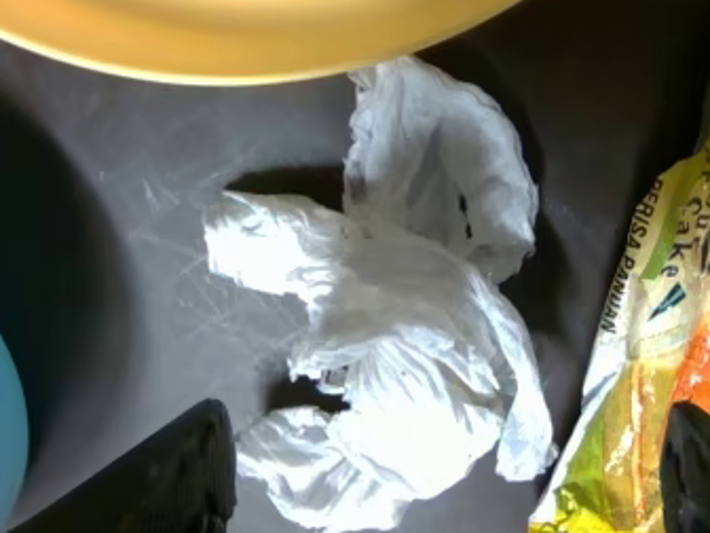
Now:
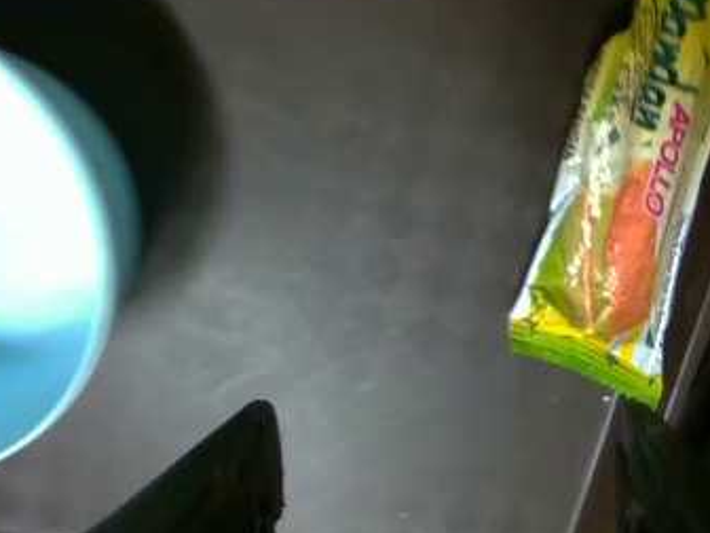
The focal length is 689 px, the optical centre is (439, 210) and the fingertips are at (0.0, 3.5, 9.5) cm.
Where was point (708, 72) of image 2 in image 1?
out of view
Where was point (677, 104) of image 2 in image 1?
out of view
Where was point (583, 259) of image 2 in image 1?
[632, 442]
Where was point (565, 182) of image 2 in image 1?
[604, 360]
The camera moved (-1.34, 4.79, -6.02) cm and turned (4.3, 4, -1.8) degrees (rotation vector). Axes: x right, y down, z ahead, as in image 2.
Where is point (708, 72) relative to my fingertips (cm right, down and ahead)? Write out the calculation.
In image 1: out of view, so can't triangulate
Depth ≈ 18.7 cm
Right of the camera = (x - centre x) · depth / focal length = (708 - 439) · 18.7 / 689 = 7.3 cm
Down from the camera = (y - centre y) · depth / focal length = (72 - 210) · 18.7 / 689 = -3.7 cm
Offset = (right, down, depth) - fingertips = (7.3, -3.7, 18.7) - (0.0, 3.5, 9.5) = (7.3, -7.2, 9.2) cm
Would the fingertips close on that exact spot? no
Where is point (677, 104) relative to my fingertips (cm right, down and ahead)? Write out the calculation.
In image 1: out of view, so can't triangulate
Depth ≈ 19.0 cm
Right of the camera = (x - centre x) · depth / focal length = (677 - 439) · 19.0 / 689 = 6.6 cm
Down from the camera = (y - centre y) · depth / focal length = (104 - 210) · 19.0 / 689 = -2.9 cm
Offset = (right, down, depth) - fingertips = (6.6, -2.9, 19.0) - (0.0, 3.5, 9.5) = (6.6, -6.4, 9.5) cm
Would the fingertips close on that exact spot? no
